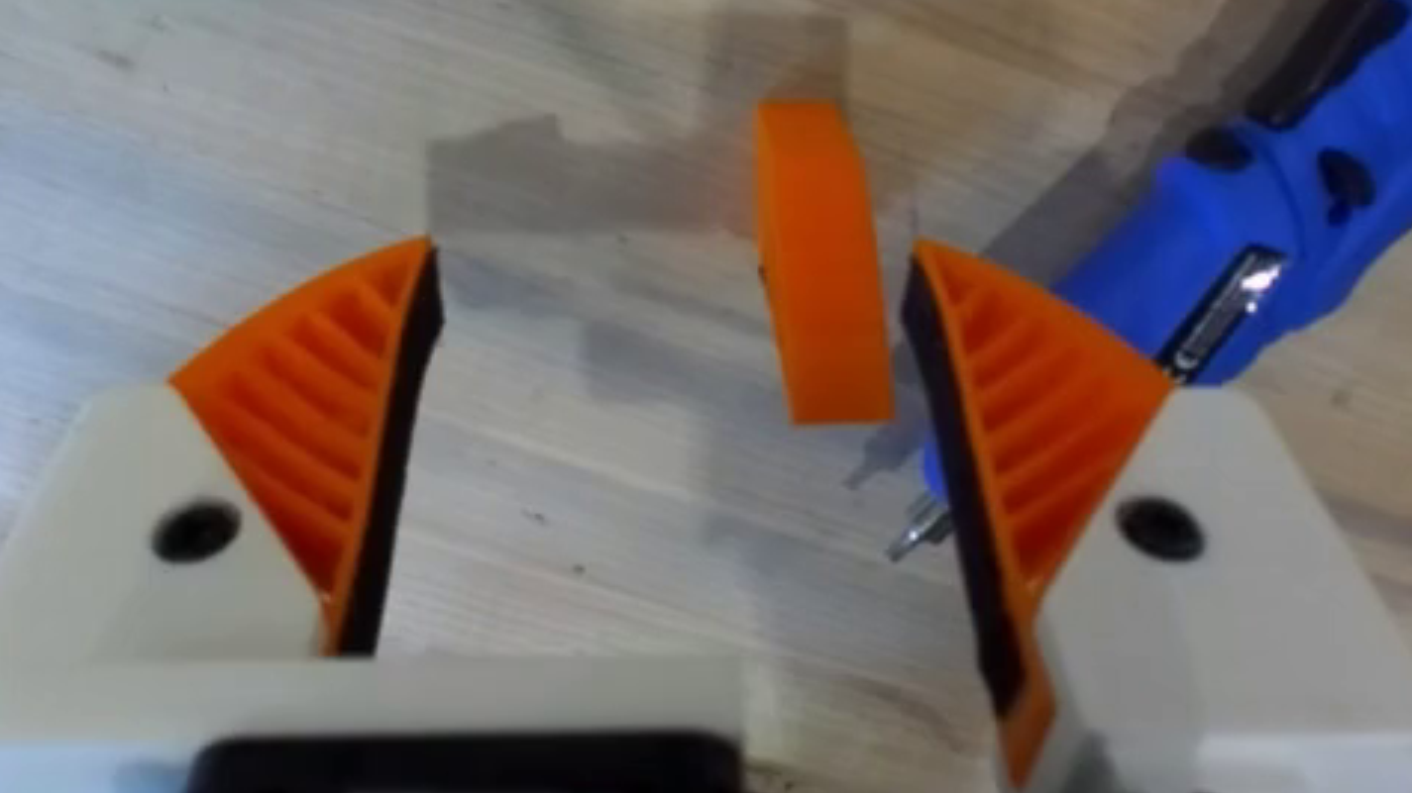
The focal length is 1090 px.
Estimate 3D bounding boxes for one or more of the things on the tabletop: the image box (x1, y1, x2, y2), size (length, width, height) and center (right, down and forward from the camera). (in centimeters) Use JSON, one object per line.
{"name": "orange plastic block", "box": [755, 101, 895, 425], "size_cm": [4.2, 2.2, 9.5], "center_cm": [2.0, -3.6, 23.4]}

